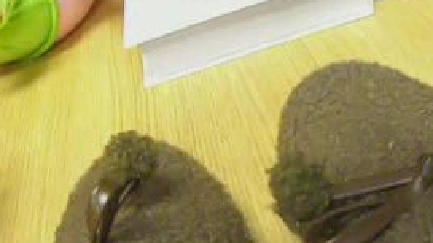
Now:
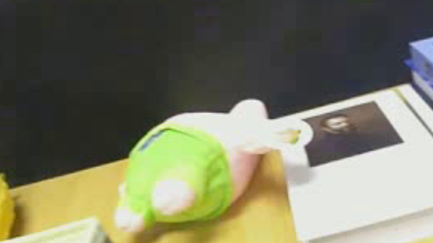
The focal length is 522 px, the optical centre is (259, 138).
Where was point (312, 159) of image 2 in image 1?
out of view
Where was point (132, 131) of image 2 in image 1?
out of view
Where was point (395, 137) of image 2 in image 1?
out of view
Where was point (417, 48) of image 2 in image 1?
out of view
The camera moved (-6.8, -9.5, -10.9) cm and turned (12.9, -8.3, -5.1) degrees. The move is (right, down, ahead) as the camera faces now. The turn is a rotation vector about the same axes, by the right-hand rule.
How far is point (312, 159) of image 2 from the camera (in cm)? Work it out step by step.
Same point in image 1: out of view, so can't triangulate
Estimated depth ≈ 54.9 cm
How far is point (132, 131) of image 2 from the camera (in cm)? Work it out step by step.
Same point in image 1: out of view, so can't triangulate
Estimated depth ≈ 84.7 cm
